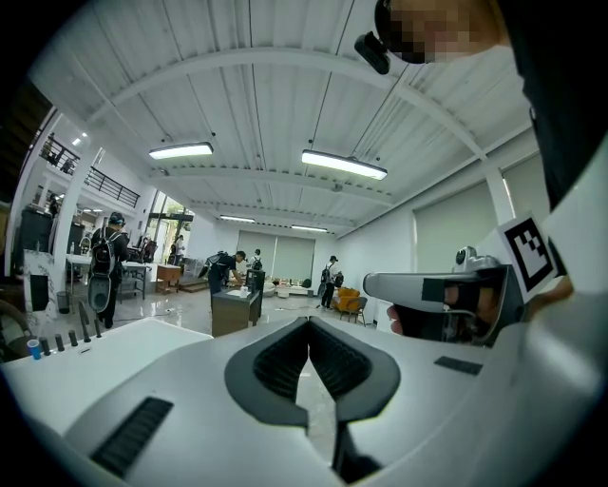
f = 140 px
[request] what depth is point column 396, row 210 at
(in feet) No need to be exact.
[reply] Somewhere near 10 ft.
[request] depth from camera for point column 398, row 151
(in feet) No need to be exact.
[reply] Looks like 5 ft.
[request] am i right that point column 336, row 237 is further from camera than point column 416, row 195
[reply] yes
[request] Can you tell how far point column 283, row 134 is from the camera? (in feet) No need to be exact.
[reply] Roughly 6 ft.
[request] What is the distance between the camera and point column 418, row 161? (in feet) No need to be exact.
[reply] It's 6 ft away.
